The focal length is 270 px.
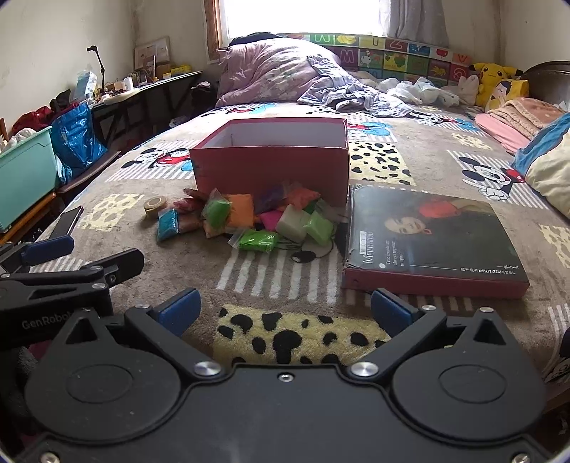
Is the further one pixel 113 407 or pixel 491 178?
pixel 491 178

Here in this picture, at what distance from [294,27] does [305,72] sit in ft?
1.99

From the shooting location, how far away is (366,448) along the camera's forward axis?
0.113 ft

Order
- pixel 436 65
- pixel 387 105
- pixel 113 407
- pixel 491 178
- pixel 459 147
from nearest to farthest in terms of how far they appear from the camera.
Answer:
pixel 113 407 < pixel 491 178 < pixel 459 147 < pixel 387 105 < pixel 436 65

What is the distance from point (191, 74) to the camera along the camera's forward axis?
1558 millimetres

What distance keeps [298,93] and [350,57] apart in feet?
2.05

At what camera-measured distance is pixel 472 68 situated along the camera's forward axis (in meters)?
1.13

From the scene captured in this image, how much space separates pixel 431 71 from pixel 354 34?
0.54 meters

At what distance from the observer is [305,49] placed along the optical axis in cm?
113.9

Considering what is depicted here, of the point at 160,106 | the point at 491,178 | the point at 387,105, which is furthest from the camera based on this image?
the point at 160,106

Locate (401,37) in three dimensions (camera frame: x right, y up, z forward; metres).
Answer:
(0.697, 1.206, 1.179)

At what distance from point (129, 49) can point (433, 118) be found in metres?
2.37

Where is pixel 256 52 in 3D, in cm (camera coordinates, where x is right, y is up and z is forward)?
(-15.9, 93.2, 112.3)

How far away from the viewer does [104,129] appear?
156.6cm

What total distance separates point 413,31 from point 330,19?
0.53 meters

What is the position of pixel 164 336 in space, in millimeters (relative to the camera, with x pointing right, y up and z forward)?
(-36, -29, 67)

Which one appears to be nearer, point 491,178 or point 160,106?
point 491,178

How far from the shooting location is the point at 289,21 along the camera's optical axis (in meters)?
1.31

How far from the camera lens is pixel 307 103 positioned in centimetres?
103.9

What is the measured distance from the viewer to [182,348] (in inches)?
2.47

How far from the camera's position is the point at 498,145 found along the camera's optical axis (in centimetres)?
67.2

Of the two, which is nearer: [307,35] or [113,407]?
[113,407]

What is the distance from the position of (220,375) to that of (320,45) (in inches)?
69.00
